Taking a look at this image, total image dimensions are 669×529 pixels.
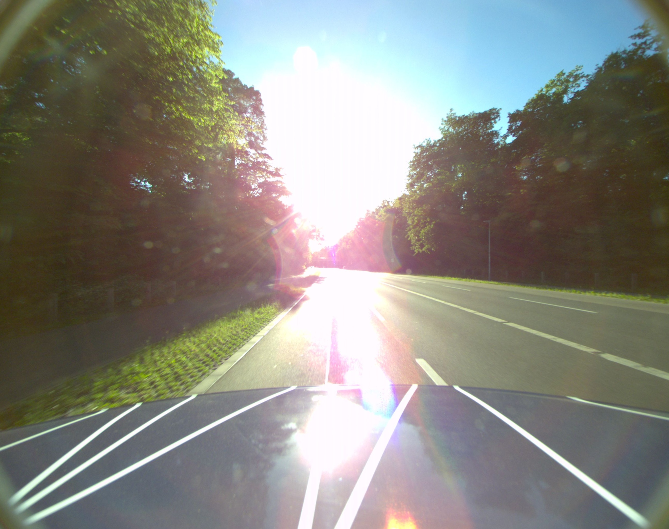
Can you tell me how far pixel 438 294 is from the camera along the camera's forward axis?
481 inches

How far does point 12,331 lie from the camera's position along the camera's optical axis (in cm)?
573

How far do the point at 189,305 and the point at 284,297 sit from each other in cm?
409

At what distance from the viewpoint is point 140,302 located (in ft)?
31.2

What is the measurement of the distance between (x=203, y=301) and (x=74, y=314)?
188 inches

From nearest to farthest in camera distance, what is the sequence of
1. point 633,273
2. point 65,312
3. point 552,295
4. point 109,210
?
1. point 65,312
2. point 109,210
3. point 552,295
4. point 633,273

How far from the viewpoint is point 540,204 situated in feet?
60.6

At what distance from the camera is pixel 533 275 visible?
750 inches

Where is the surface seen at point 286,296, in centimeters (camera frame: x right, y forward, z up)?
(-268, 1272, -157)

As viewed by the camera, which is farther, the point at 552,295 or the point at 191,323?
the point at 552,295

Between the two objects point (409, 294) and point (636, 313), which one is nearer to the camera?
point (636, 313)

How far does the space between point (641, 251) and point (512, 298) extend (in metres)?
9.08

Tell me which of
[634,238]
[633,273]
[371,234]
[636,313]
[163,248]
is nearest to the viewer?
[636,313]

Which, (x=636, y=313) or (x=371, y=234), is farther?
(x=371, y=234)

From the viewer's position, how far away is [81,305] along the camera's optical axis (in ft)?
26.6

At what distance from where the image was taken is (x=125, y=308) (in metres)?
9.28

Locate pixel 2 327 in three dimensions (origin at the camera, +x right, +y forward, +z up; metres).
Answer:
(-8.42, 5.93, -1.53)

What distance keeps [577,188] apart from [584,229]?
3.04 metres

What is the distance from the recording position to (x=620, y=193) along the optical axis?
19.0 meters

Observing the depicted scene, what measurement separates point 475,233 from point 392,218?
3717 centimetres

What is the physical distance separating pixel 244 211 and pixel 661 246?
80.7ft

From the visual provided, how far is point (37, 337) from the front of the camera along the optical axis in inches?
227

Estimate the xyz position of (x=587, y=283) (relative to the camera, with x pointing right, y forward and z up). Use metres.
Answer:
(15.37, 14.35, -0.98)
